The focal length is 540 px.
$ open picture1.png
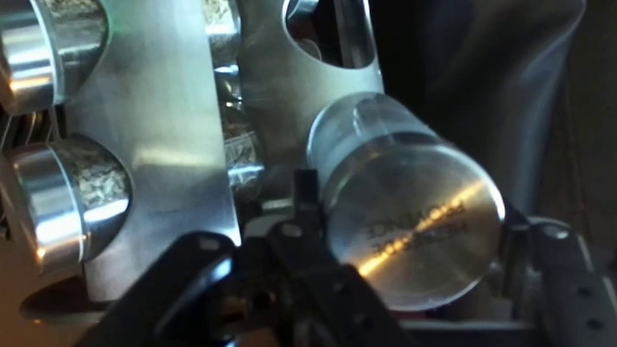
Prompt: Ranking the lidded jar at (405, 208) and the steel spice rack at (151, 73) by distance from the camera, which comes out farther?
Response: steel spice rack

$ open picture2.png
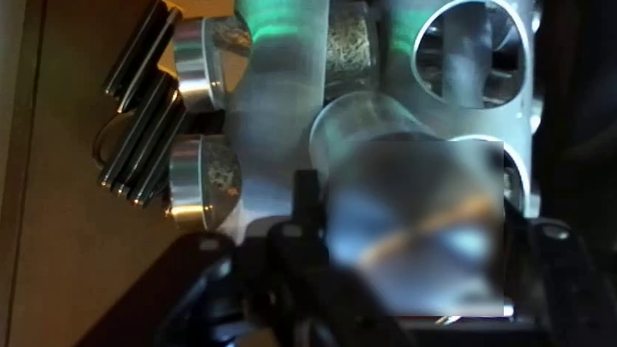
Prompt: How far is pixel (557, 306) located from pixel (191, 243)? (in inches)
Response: 2.8

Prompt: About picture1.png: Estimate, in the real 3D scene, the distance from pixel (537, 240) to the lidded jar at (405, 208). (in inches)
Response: 1.2

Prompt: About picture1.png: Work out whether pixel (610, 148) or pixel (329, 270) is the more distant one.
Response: pixel (610, 148)

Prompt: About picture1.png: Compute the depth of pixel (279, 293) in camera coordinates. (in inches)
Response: 4.7

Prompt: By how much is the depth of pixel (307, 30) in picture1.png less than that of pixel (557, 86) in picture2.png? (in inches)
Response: 4.9

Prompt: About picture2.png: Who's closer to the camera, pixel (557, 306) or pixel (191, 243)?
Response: pixel (557, 306)

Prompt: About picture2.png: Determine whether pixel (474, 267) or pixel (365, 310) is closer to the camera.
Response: pixel (365, 310)

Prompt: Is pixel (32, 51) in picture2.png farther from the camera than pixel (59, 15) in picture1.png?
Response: yes

